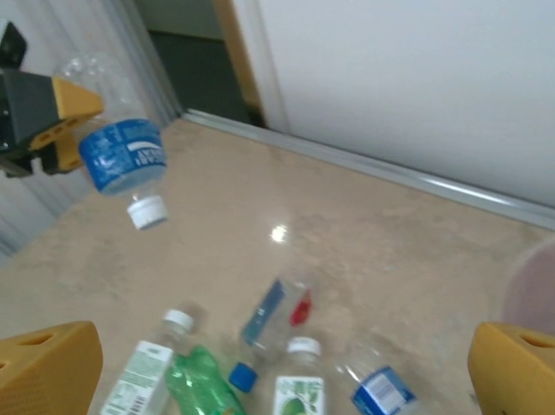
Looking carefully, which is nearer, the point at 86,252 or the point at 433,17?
the point at 433,17

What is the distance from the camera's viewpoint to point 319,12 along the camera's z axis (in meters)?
0.637

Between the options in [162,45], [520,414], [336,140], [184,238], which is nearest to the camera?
[520,414]

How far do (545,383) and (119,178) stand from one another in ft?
1.043

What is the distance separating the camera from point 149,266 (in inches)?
25.84

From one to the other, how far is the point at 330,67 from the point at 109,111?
466 mm

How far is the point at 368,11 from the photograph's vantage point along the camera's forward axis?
583mm

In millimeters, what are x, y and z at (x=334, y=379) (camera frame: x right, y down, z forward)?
(67, 202, 462)

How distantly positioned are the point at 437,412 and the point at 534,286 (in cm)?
27.8

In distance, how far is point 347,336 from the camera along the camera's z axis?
1.649 ft

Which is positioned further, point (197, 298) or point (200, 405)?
point (197, 298)

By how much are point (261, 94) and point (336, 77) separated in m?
0.217

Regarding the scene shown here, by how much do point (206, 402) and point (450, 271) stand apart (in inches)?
13.83

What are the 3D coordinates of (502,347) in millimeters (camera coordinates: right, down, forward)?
(47, 29, 81)

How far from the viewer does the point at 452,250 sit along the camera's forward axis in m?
0.552

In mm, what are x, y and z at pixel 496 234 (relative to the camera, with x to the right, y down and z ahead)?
(312, 39, 552)

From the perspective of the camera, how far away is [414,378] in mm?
452

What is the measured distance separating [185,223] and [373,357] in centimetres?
40.2

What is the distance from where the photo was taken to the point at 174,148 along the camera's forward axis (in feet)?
2.869

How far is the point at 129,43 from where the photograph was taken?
2.785ft

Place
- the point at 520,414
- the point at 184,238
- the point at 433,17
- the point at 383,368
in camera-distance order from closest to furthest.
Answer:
the point at 520,414 < the point at 383,368 < the point at 433,17 < the point at 184,238

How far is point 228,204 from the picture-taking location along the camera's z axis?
0.715m

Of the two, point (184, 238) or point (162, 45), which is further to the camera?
point (162, 45)
